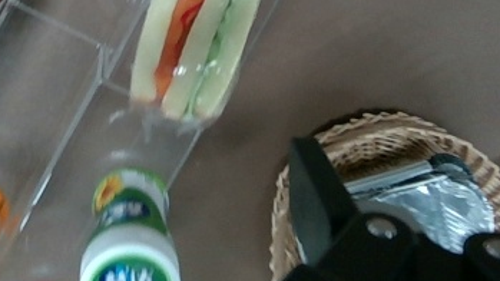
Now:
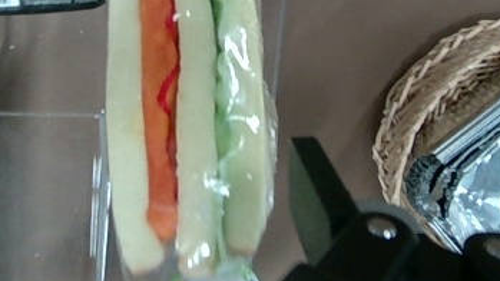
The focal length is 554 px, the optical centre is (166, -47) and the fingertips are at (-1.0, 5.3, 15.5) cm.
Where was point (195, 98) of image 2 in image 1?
[205, 24]
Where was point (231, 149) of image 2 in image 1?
[215, 60]
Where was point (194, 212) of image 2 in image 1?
[183, 80]
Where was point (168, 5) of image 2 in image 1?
out of view
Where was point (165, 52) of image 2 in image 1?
out of view
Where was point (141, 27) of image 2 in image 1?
out of view
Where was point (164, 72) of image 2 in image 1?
[191, 3]
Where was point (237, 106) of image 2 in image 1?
[228, 41]
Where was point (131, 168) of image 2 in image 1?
[154, 45]
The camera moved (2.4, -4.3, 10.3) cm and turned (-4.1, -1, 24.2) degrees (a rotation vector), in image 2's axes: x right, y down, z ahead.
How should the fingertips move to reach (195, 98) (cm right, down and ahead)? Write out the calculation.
Same point in image 1: (205, 24)
Lens distortion: small
Without the rotation = (205, 24) rotated by (4.1, 1, -24.2) degrees = (232, -39)
Disparity in y = -39 - 98 = -137 px
Pixels from centre = -39 - (-47) = 8 px
Depth = (focal length × move down - pixels from centre × move ahead) / disparity = (554 × (-4.3) - 8 × 10.3) / (-137) = (-2382.2 - 82.4) / (-137) = -2464.6 / (-137) = 18.0 cm
Right of the camera = (x - centre x) × depth / focal length = (195 - 166) × 18.0 / 554 = 0.9 cm
Down from the camera = (y - centre y) × depth / focal length = (98 - (-47)) × 18.0 / 554 = 4.7 cm
From the fingertips = (right, down, depth) - fingertips = (0.9, 4.7, 18.0) - (-1.0, 5.3, 15.5) = (1.9, -0.6, 2.5) cm
Between the fingers? no
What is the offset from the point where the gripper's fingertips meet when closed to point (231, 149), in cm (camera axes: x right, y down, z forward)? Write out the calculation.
Same point in image 1: (215, 60)
Lens distortion: small
Without the rotation = (215, 60) rotated by (4.1, 1, -24.2) degrees = (255, -10)
Disparity in y = -10 - 149 = -159 px
Pixels from centre = -10 - (-47) = 37 px
Depth = (focal length × move down - pixels from centre × move ahead) / disparity = (554 × (-4.3) - 37 × 10.3) / (-159) = (-2382.2 - 381.1) / (-159) = -2763.3 / (-159) = 17.4 cm
Right of the camera = (x - centre x) × depth / focal length = (231 - 166) × 17.4 / 554 = 2.0 cm
Down from the camera = (y - centre y) × depth / focal length = (149 - (-47)) × 17.4 / 554 = 6.2 cm
From the fingertips = (right, down, depth) - fingertips = (2.0, 6.2, 17.4) - (-1.0, 5.3, 15.5) = (3.0, 0.9, 1.9) cm
Between the fingers? no
